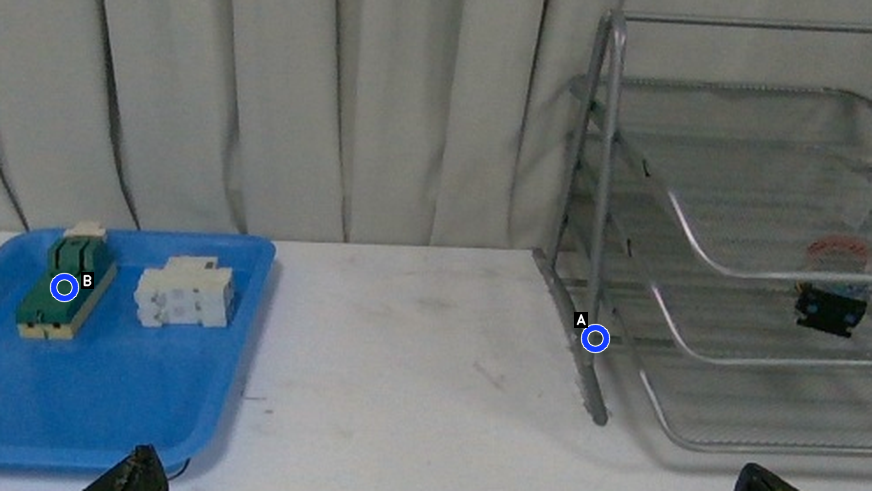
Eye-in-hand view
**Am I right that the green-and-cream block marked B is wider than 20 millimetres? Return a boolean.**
true

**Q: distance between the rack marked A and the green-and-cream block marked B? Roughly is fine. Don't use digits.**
four hundred forty-four millimetres

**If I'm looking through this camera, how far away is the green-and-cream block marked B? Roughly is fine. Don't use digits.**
five hundred ninety-eight millimetres

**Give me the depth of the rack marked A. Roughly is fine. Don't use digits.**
five hundred fifty-four millimetres

